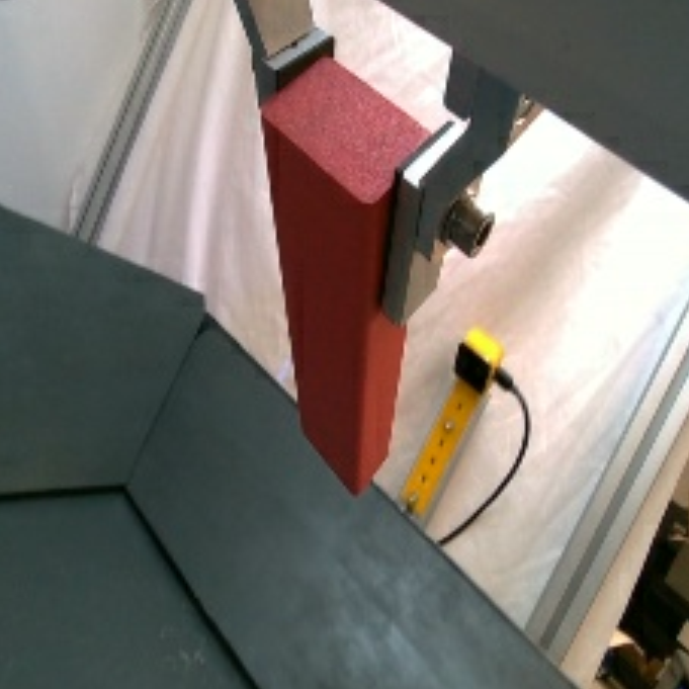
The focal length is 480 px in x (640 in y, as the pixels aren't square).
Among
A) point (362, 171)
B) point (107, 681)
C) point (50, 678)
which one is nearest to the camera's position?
point (362, 171)

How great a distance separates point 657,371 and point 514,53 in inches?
21.10

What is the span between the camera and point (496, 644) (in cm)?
46.2

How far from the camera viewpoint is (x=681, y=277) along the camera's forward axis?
538 mm

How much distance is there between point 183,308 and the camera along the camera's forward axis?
64.3 centimetres

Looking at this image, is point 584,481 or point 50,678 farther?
point 584,481

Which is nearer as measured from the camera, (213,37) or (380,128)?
(380,128)

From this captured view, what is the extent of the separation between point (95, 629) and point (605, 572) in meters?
0.478

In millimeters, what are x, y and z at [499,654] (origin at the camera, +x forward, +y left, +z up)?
(458, -146, -220)

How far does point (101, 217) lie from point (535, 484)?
859 millimetres

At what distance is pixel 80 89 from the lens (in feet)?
2.968

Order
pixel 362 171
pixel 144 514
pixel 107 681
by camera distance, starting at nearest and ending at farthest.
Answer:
pixel 362 171, pixel 107 681, pixel 144 514

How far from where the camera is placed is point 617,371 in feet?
1.806

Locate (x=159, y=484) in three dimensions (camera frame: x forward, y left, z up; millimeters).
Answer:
(529, 210, -119)

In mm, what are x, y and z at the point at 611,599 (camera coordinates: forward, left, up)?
(519, -283, -203)

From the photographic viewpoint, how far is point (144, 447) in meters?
0.553

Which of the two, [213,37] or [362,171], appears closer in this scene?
[362,171]

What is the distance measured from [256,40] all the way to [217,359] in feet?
1.752

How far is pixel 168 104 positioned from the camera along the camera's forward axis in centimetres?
90.1

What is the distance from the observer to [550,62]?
0.223ft

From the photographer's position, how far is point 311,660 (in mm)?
440

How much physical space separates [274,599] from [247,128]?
584mm

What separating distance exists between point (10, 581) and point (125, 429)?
18.8cm
